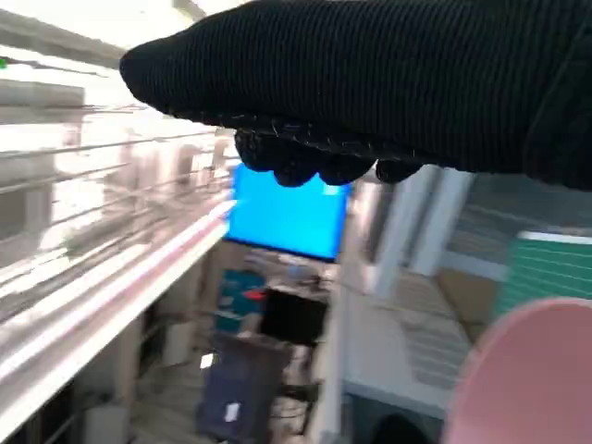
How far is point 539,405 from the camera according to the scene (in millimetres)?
217

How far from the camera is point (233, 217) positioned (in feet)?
2.679

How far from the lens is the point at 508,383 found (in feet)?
0.736

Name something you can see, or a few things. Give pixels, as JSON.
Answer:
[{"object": "glove", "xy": [388, 83]}]

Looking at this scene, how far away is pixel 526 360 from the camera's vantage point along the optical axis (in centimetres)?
21.7
